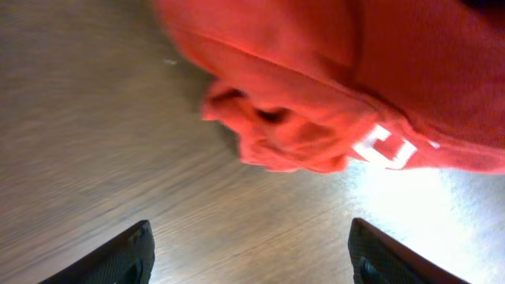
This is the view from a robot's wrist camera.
[request] what in-plane offset gets the end effector aligned with the red fabric at x=341, y=71 in the wrist cam view
[reply] Along its own axes, the gripper should go toward the red fabric at x=341, y=71 by 1.6 inches right and 2.0 inches up.
[request] Along the line the hand is pointing, how far ahead of the fingertips does the red fabric at x=341, y=71 lie?
[reply] The forward distance from the fingertips along the gripper's axis to the red fabric at x=341, y=71 is 1.8 inches.
